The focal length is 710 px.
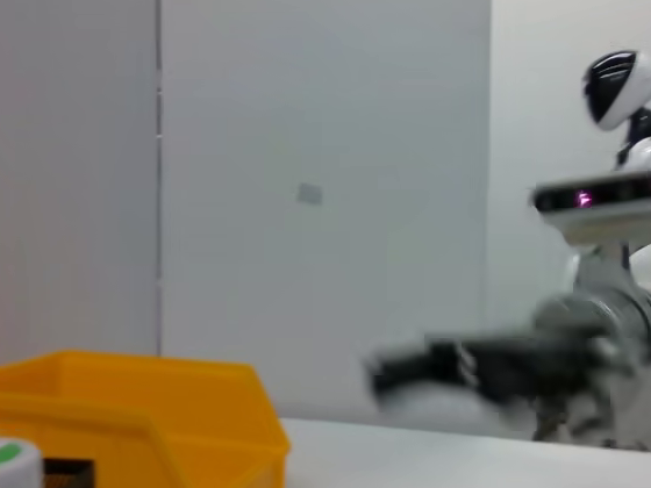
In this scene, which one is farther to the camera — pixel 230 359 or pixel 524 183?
pixel 524 183

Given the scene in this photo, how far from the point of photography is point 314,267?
0.854 m

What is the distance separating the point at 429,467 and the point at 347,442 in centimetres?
10.3

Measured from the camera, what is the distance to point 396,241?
0.830 m

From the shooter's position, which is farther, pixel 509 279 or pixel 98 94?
pixel 509 279

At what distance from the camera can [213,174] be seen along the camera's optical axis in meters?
0.882

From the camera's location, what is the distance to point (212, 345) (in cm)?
88.9

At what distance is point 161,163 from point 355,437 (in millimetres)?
415

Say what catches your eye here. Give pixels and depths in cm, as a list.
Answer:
- trash can (116, 432): 43.7 cm

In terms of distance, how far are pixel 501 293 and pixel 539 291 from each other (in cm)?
12.8

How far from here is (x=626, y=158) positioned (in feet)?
6.152

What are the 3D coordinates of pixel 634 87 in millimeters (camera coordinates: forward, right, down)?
(1901, 807, -410)

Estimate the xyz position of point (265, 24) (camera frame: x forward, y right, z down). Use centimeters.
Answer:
(86.1, -7.3, -26.6)

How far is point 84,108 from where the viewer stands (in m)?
0.748

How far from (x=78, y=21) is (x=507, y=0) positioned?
2.031m

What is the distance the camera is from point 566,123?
2.417 m

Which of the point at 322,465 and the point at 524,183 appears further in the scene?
the point at 524,183

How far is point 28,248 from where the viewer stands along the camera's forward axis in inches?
26.14
